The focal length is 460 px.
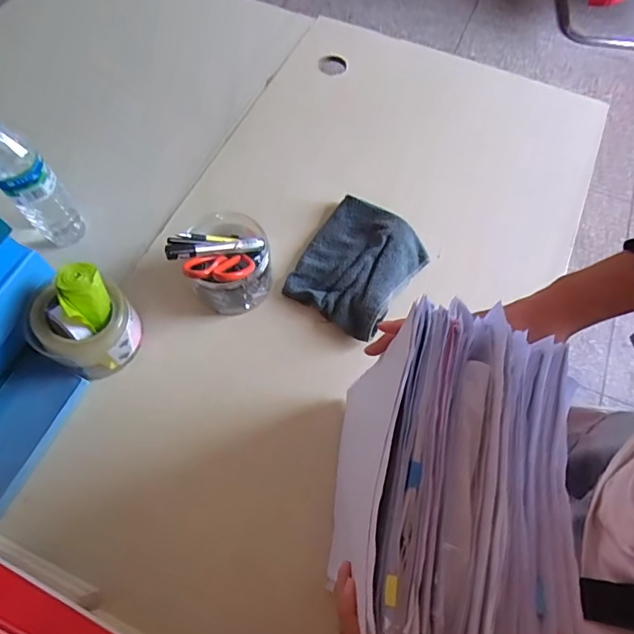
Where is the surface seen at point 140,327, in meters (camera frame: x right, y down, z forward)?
(-0.244, 0.015, 0.635)

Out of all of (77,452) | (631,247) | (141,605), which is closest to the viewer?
(631,247)

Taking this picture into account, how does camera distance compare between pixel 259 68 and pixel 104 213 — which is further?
pixel 104 213

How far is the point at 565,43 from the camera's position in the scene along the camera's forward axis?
7.483 ft

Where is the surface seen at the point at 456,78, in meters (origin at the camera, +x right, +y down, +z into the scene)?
(0.288, -0.492, 0.948)

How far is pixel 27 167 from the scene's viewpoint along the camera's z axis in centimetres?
60.3

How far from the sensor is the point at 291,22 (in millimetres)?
988

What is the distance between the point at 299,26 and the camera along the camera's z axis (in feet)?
3.241

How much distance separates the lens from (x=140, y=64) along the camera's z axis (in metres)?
1.072

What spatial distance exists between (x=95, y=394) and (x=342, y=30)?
0.850 m

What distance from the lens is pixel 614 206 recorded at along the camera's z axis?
1811mm

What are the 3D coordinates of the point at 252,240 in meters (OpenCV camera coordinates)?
(-0.090, -0.107, 0.645)

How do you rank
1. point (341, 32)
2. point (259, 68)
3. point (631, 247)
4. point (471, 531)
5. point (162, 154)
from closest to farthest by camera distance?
point (471, 531), point (631, 247), point (341, 32), point (259, 68), point (162, 154)

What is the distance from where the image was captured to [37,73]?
1027 millimetres

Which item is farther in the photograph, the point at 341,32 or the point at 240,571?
the point at 341,32

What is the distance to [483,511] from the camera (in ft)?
0.881

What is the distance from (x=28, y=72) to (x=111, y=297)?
30.39 inches

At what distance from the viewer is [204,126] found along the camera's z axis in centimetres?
115.8

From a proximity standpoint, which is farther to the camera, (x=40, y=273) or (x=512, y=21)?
(x=512, y=21)

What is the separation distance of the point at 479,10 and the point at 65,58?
85.72 inches

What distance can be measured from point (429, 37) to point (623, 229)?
1331 mm

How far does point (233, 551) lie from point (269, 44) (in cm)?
101.7

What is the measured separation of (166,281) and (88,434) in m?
0.237
